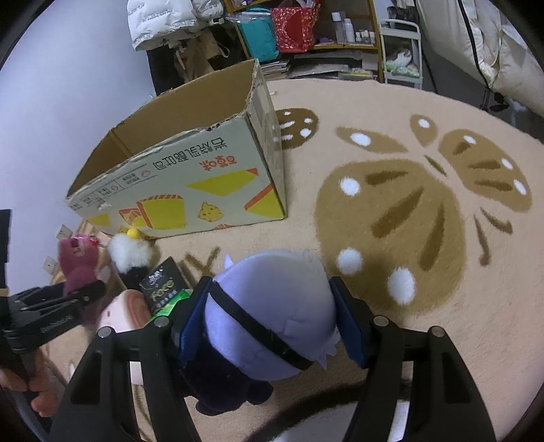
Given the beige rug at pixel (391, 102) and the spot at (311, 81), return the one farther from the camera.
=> spot at (311, 81)
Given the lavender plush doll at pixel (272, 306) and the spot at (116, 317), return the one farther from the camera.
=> spot at (116, 317)
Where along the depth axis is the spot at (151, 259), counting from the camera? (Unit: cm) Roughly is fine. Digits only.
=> 21
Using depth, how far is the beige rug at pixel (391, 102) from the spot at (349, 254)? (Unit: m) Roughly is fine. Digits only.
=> 0.29
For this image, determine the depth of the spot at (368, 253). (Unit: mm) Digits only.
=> 151
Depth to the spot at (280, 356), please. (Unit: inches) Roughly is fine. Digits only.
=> 3
